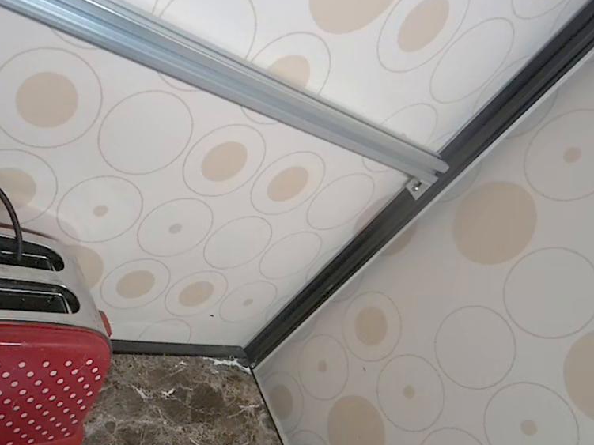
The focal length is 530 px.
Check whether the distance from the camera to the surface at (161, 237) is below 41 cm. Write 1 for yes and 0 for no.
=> 0
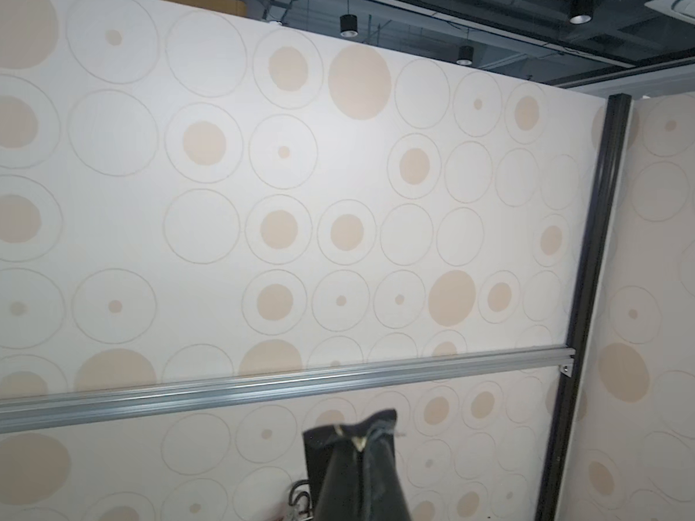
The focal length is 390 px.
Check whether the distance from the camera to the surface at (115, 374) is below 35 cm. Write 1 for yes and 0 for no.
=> 0
